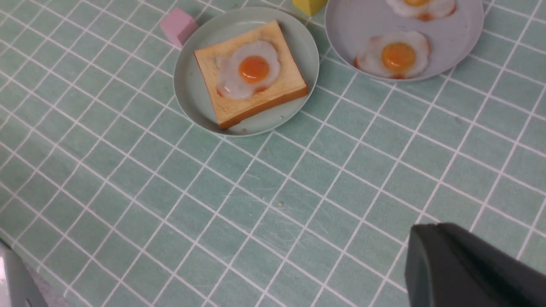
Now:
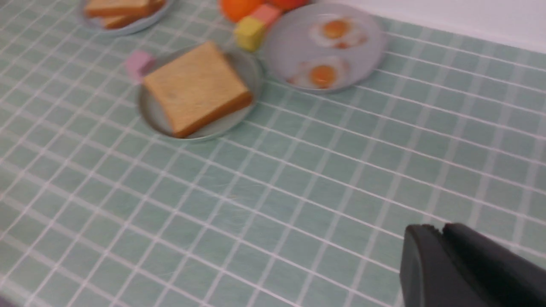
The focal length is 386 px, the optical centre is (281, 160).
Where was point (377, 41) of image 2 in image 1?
[475, 16]
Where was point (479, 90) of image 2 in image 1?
out of view
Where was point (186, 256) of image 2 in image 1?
[226, 269]
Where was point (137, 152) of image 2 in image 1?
[175, 136]
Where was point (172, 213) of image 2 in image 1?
[213, 215]
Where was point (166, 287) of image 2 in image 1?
[204, 301]
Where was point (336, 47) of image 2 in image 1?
[417, 18]
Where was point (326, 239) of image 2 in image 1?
[384, 272]
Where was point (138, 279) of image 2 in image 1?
[175, 286]
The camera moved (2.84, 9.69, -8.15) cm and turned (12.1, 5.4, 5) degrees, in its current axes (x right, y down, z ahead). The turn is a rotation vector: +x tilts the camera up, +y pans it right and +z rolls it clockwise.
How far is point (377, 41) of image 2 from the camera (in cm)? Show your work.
Same point in image 1: (475, 16)
Lens distortion: small
Corrected for the turn = (475, 16) rotated by (-12.1, -5.4, -5) degrees = (414, 94)
Disparity in y = 94 - 41 = 53 px
Pixels from centre = 94 - 160 = -66 px
Depth = (focal length * move down - pixels from centre * move ahead) / disparity = (386 * 9.69 - (-66) * (-8.15)) / 53 = (3740.34 - 537.9) / 53 = 3202.44 / 53 = 60.4 cm
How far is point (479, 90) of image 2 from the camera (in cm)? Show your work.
Same point in image 1: out of view, so can't triangulate
Depth by eye ≈ 54.9 cm
